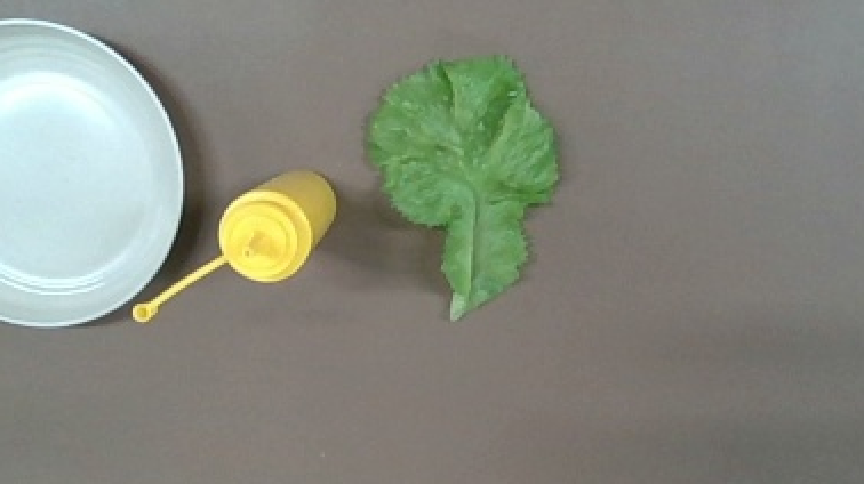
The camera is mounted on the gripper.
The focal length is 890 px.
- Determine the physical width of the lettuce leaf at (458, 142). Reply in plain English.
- Roughly 10.8 cm.
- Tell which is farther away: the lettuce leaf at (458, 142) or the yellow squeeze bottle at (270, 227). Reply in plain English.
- The farther one is the lettuce leaf.
